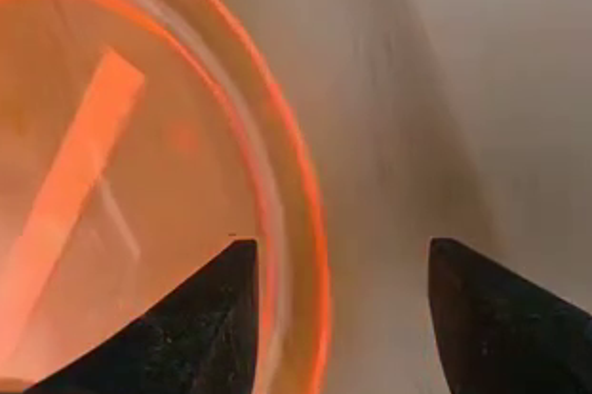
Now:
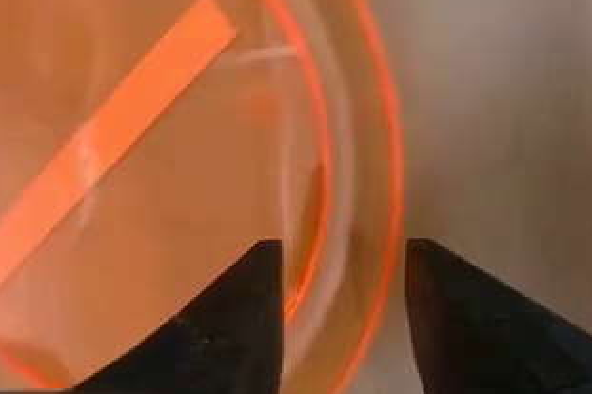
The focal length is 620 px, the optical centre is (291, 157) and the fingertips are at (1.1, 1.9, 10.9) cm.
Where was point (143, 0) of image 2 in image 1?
[56, 67]
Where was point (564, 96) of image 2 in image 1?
[417, 103]
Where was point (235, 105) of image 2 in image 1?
[163, 144]
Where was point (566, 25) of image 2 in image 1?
[396, 20]
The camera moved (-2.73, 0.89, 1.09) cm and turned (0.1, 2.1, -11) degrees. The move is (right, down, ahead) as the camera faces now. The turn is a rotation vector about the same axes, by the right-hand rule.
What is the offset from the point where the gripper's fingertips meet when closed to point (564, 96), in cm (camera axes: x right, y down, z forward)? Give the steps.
Match in image 1: (417, 103)
Lens distortion: small
With the camera's turn undone = (417, 103) rotated by (-0.1, -2.1, 11) degrees = (401, 127)
Disparity in x = 401 - 564 = -163 px
Pixels from centre = 401 - 291 = 110 px
Depth = (focal length * move right - pixels from centre * move ahead) / disparity = (620 * (-2.73) - 110 * 1.09) / (-163) = (-1692.6 - 119.9) / (-163) = -1812.5 / (-163) = 11.1 cm
Right of the camera = (x - centre x) * depth / focal length = (564 - 291) * 11.1 / 620 = 4.9 cm
Down from the camera = (y - centre y) * depth / focal length = (96 - 157) * 11.1 / 620 = -1.1 cm
Offset = (right, down, depth) - fingertips = (4.9, -1.1, 11.1) - (1.1, 1.9, 10.9) = (3.8, -3.0, 0.2) cm
Is that point where the fingertips would close? no
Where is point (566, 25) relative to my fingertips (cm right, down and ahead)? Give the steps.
Match in image 1: (396, 20)
Lens distortion: small
With the camera's turn undone = (396, 20) rotated by (-0.1, -2.1, 11) degrees = (397, 42)
Disparity in x = 397 - 566 = -169 px
Pixels from centre = 397 - 291 = 106 px
Depth = (focal length * move right - pixels from centre * move ahead) / disparity = (620 * (-2.73) - 106 * 1.09) / (-169) = (-1692.6 - 115.54) / (-169) = -1808.14 / (-169) = 10.7 cm
Right of the camera = (x - centre x) * depth / focal length = (566 - 291) * 10.7 / 620 = 4.7 cm
Down from the camera = (y - centre y) * depth / focal length = (25 - 157) * 10.7 / 620 = -2.3 cm
Offset = (right, down, depth) - fingertips = (4.7, -2.3, 10.7) - (1.1, 1.9, 10.9) = (3.6, -4.2, -0.2) cm
Is that point where the fingertips would close? no
